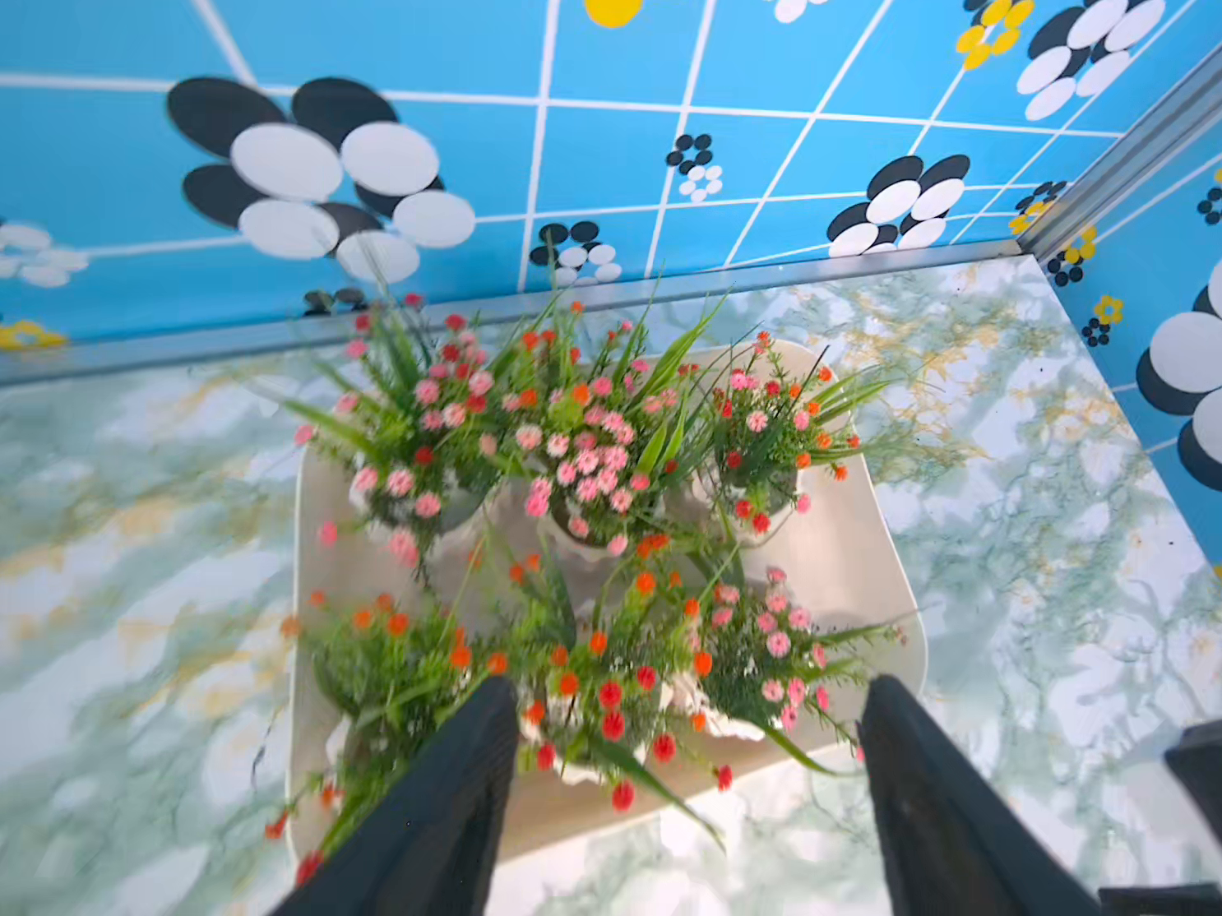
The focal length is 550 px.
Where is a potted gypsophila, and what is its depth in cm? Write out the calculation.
Pixel: (776, 410)
Edges: (710, 422), (844, 467)
Span in the image = √((844 - 710)² + (467 - 422)²) = 141 px
Physical span ≈ 8.5 cm
Distance = focal length · physical span / span in the image = 550 · 8.5 / 141 = 33.2 cm
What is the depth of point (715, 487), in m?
0.32
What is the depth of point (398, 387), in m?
0.27
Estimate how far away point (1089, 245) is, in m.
0.66
